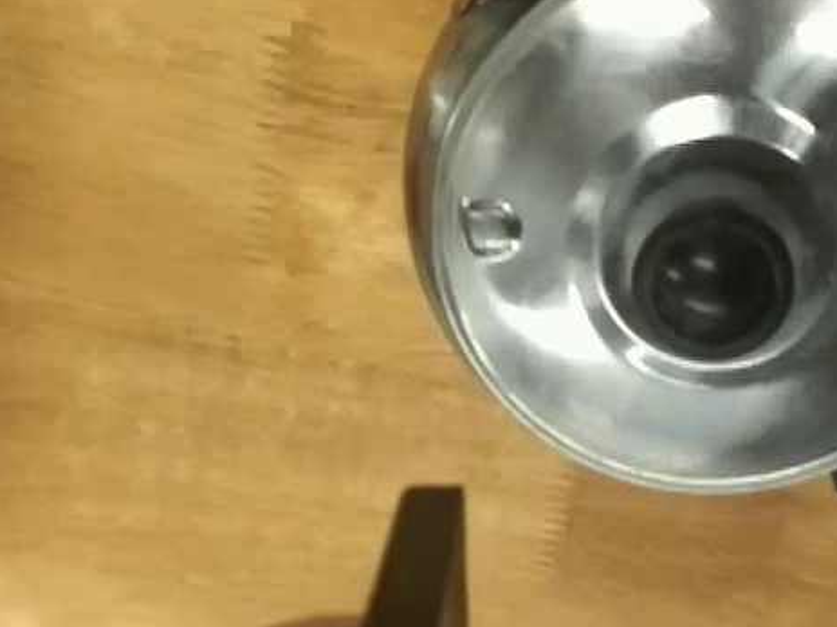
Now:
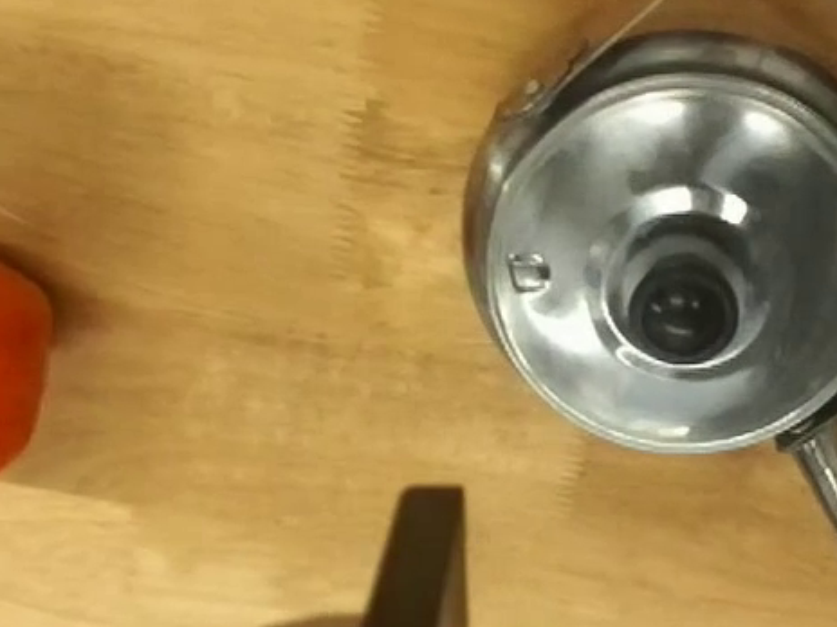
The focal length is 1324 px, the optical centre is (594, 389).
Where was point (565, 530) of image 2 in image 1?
[547, 599]
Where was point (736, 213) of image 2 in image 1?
[794, 140]
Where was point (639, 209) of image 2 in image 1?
[652, 132]
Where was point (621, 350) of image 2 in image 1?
[623, 343]
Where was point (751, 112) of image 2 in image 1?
out of view
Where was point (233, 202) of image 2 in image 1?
[119, 158]
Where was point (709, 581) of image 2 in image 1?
out of view
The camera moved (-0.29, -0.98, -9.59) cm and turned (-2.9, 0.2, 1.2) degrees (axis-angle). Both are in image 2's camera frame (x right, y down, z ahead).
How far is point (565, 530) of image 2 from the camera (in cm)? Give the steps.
In image 1: (547, 599)
Lens distortion: small
Without the rotation = (547, 599) rotated by (2.9, -0.2, -1.2) degrees = (546, 532)
Disparity in x = 546 - 565 = -19 px
Pixels from centre = 546 - 594 = -48 px
Depth = (focal length * move right - pixels from centre * move ahead) / disparity = (1324 * (-0.29) - (-48) * (-9.59)) / (-19) = (-383.96 - 460.32) / (-19) = -844.28 / (-19) = 44.4 cm
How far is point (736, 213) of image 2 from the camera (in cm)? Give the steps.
In image 1: (794, 140)
Lens distortion: small
Without the rotation = (794, 140) rotated by (2.9, -0.2, -1.2) degrees = (785, 66)
Disparity in y = 66 - 213 = -147 px
Pixels from centre = 66 - 389 = -323 px
Depth = (focal length * move down - pixels from centre * move ahead) / disparity = (1324 * (-0.98) - (-323) * (-9.59)) / (-147) = (-1297.52 - 3097.57) / (-147) = -4395.09 / (-147) = 29.9 cm
